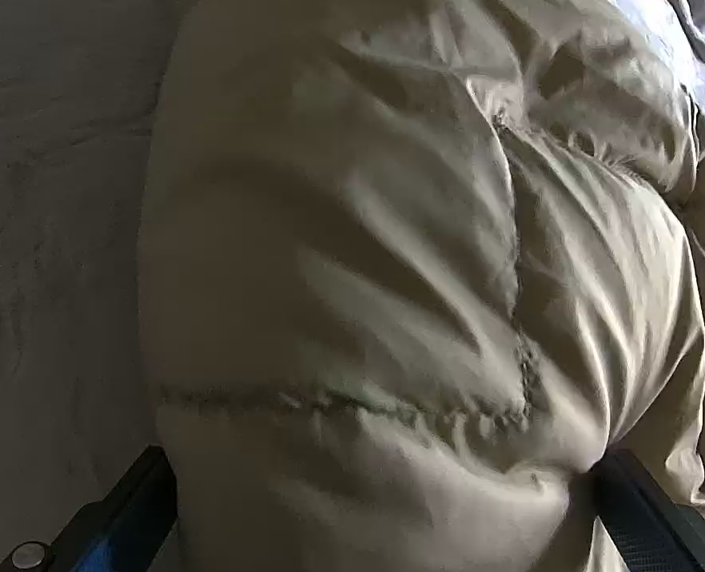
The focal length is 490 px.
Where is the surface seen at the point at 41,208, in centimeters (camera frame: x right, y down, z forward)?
(-8.2, -2.1, 10.9)

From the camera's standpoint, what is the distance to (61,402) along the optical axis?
4.00 inches

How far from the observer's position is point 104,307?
0.113 m

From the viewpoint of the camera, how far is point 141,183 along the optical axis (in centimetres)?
12.5

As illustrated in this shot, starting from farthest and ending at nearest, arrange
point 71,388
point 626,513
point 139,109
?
point 139,109 → point 71,388 → point 626,513

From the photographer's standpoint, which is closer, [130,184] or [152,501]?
[152,501]

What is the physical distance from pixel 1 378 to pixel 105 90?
3.28 inches

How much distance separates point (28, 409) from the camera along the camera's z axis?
96 mm

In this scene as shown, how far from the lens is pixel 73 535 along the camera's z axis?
0.225 ft

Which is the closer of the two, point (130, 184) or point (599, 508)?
point (599, 508)

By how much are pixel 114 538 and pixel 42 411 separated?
43 millimetres

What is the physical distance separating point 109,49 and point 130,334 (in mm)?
86

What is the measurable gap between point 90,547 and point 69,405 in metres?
0.047

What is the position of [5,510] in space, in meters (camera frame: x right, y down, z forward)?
(-0.082, 0.051, 0.085)

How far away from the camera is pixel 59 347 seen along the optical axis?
10.5 centimetres

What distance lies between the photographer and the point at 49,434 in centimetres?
9.8

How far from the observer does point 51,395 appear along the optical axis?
0.101 metres
